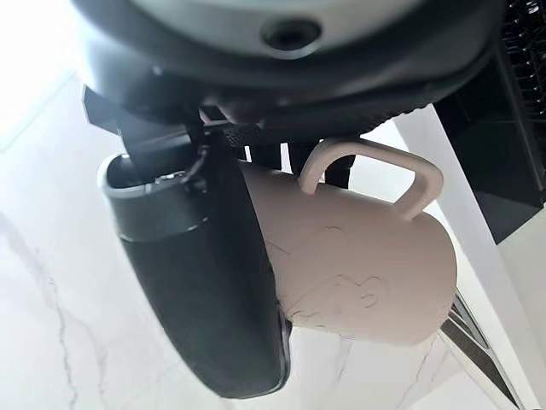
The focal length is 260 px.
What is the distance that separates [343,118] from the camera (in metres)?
0.06

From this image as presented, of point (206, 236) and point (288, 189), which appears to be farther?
point (288, 189)

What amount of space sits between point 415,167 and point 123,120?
0.10 metres

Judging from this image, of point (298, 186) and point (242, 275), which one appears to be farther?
point (298, 186)

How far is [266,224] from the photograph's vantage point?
0.09 meters

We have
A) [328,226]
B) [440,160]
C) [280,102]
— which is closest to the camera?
[280,102]

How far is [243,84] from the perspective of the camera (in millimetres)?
46

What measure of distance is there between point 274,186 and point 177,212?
0.164 ft

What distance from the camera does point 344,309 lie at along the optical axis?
99mm

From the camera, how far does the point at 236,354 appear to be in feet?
0.24

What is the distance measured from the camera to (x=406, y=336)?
0.11 meters

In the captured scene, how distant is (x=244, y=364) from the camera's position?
0.246 ft

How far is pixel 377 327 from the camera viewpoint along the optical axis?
0.10 metres

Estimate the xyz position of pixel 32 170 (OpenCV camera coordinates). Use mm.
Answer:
(-599, -108, 639)

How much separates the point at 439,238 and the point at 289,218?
6.8 centimetres

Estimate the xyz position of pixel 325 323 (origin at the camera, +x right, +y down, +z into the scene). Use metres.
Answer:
(0.021, 0.043, 0.100)

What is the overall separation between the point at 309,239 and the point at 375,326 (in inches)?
1.92

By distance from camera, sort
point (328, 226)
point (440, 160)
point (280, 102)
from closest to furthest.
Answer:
point (280, 102) < point (328, 226) < point (440, 160)

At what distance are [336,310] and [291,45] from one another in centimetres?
8.8

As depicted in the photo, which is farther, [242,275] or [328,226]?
[328,226]

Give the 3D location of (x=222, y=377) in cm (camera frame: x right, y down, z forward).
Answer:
(-1.5, 4.8, 7.6)

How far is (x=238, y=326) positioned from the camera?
0.225 ft
